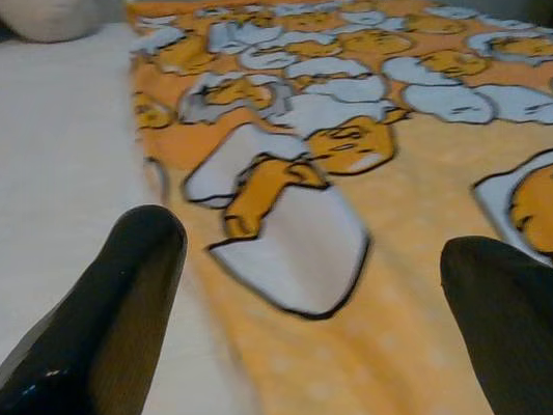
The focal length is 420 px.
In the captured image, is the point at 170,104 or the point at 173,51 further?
the point at 173,51

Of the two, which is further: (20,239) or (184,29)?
(184,29)

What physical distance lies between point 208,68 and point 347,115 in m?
0.289

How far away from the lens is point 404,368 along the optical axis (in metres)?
0.241

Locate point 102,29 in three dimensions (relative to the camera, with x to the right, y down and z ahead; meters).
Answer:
(-0.409, -0.417, 0.991)

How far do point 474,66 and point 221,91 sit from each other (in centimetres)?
40.0

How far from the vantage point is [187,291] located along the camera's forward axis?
1.063ft

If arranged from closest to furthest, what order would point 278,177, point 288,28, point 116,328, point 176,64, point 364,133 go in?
point 116,328 → point 278,177 → point 364,133 → point 176,64 → point 288,28

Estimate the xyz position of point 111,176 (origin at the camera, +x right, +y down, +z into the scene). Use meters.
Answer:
(-0.184, -0.034, 0.471)

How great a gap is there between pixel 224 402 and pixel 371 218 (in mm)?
194

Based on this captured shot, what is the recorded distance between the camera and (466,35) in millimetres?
809

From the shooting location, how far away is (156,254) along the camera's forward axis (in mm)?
85

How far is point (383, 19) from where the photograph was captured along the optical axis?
3.085 ft

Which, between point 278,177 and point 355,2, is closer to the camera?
point 278,177

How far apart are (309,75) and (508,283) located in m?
0.638

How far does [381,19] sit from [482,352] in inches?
38.77

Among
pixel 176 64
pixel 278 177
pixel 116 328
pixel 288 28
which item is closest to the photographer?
pixel 116 328

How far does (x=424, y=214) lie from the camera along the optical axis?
1.216 ft

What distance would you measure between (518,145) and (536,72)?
0.850 ft

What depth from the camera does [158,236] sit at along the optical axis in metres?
0.090

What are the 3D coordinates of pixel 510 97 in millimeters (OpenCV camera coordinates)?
(314, -148, 564)

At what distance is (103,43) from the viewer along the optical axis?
0.909m

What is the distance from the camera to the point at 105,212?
16.53 inches
